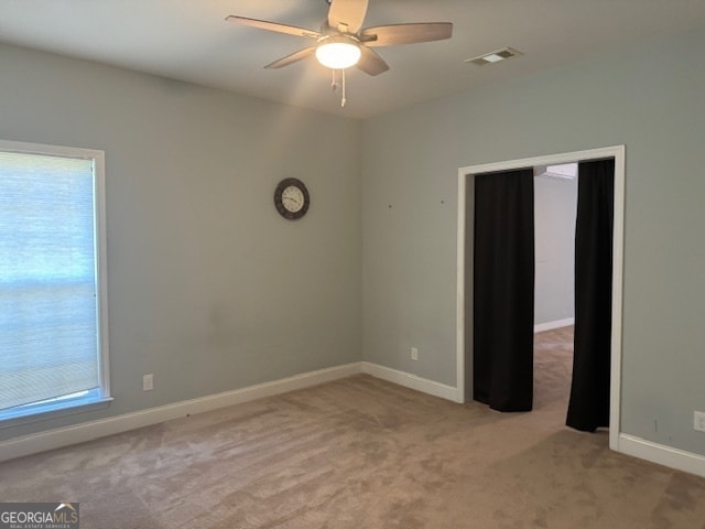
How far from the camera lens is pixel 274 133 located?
4.31 metres

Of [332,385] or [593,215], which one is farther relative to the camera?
[332,385]

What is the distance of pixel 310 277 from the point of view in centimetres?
463

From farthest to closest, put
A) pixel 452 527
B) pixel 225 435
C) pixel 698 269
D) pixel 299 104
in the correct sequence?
pixel 299 104, pixel 225 435, pixel 698 269, pixel 452 527

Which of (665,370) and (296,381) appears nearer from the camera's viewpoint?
(665,370)

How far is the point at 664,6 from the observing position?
2529 mm

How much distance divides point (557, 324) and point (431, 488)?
548cm

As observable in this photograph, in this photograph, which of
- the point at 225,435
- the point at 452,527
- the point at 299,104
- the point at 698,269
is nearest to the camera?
the point at 452,527

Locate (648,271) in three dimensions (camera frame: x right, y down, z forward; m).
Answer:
(1.88, 0.05, 3.02)

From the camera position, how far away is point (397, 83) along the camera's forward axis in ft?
12.4

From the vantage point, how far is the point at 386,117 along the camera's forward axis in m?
4.71

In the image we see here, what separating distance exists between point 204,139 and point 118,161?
2.29 feet

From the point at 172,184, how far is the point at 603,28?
3.12m

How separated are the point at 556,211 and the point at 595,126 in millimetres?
4327

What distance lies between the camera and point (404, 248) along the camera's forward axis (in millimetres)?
4594

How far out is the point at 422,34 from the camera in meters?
2.28

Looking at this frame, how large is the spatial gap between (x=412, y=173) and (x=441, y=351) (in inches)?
65.4

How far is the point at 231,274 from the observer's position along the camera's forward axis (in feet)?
13.4

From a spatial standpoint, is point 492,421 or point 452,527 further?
point 492,421

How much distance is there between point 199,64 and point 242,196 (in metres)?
1.12

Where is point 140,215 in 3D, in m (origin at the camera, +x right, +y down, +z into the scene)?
(-1.59, -0.37, 3.58)

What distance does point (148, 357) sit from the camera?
3656mm

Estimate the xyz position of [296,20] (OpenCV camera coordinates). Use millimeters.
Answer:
(-317, -1391, 2719)
